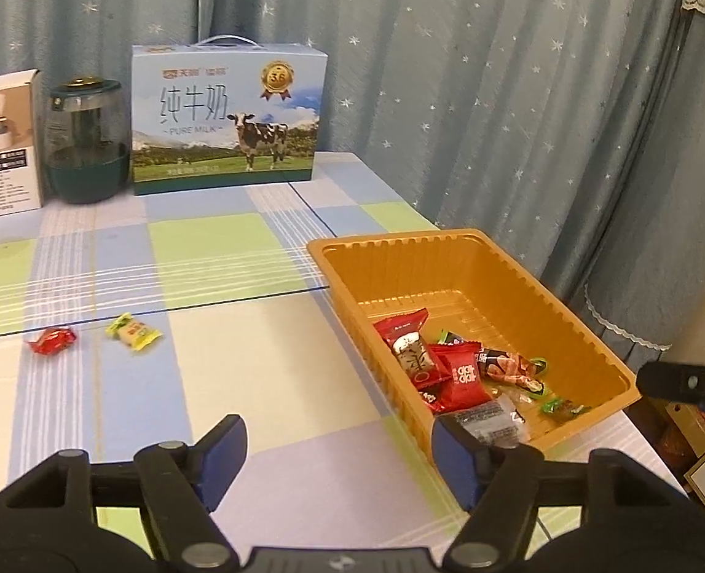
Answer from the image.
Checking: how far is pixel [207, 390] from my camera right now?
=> Estimated at 13.7 in.
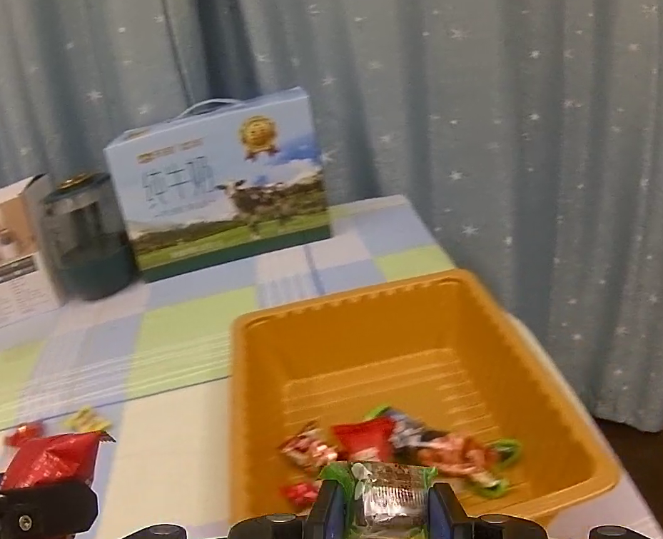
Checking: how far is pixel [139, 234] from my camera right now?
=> Estimated at 27.7 in.
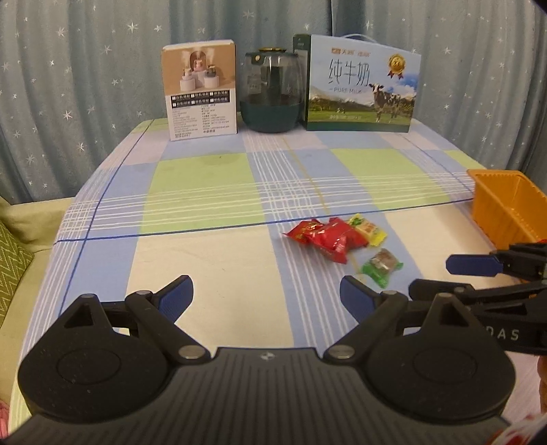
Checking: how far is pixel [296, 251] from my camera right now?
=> Estimated at 10.0 in.
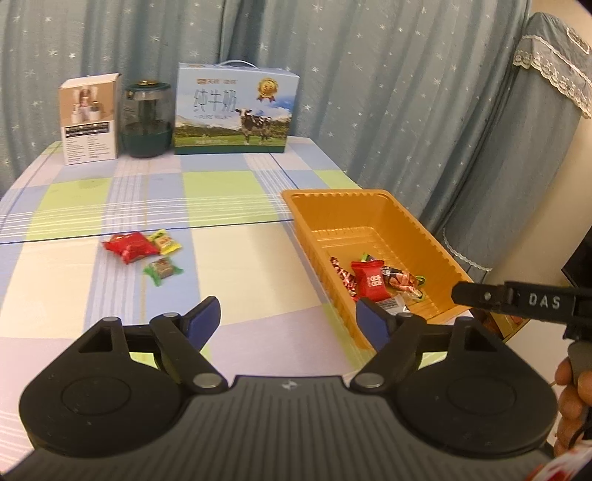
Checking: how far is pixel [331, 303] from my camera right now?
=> Estimated at 13.7 in.
